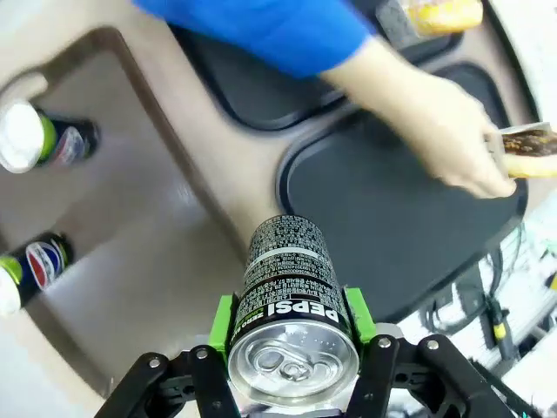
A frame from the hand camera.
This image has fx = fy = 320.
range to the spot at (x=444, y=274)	0.386 m
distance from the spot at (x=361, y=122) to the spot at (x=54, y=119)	0.298 m
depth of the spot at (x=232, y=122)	0.307 m
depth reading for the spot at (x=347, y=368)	0.120 m
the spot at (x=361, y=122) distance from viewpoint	0.327 m
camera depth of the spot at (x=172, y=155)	0.304 m
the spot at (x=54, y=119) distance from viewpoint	0.196 m
